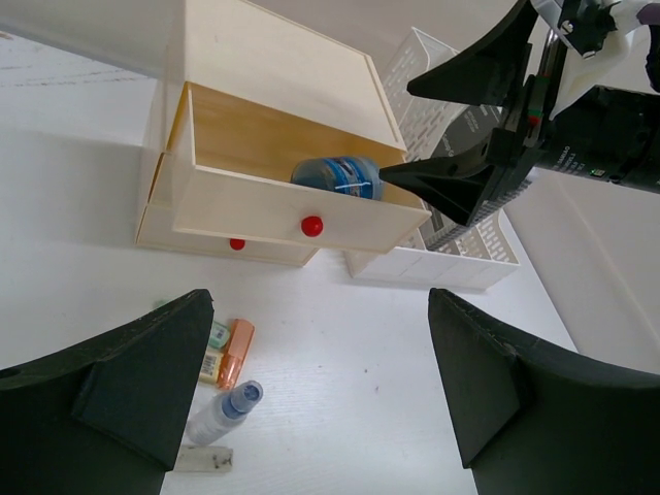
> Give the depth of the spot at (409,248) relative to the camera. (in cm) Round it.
64 cm
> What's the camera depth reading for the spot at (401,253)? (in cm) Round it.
59 cm
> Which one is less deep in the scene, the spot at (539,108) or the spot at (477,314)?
the spot at (477,314)
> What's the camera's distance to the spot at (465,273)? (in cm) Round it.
71 cm
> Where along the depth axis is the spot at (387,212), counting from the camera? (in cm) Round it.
37 cm
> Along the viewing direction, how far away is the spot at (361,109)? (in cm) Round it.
42 cm
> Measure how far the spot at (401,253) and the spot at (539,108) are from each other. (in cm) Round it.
38 cm
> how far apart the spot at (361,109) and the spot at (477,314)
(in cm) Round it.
35 cm
